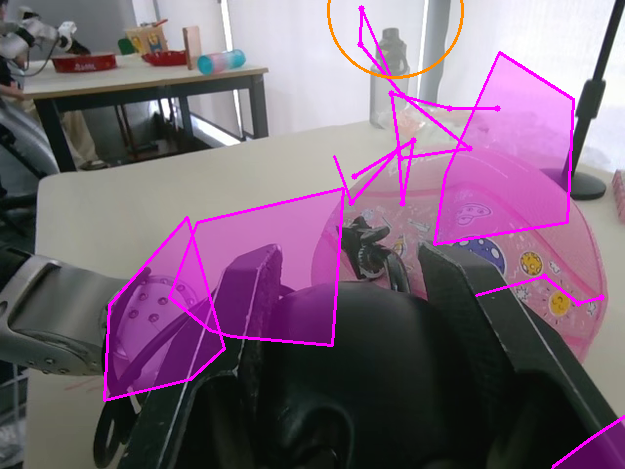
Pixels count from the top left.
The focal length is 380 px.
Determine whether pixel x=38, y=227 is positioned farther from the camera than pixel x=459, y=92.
no
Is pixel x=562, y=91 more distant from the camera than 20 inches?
yes
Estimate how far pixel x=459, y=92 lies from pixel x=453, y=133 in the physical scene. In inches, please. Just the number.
16.0
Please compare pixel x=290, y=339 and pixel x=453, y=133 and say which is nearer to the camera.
pixel x=290, y=339
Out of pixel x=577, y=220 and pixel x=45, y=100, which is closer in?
pixel x=577, y=220
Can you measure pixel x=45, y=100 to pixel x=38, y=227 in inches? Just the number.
36.1
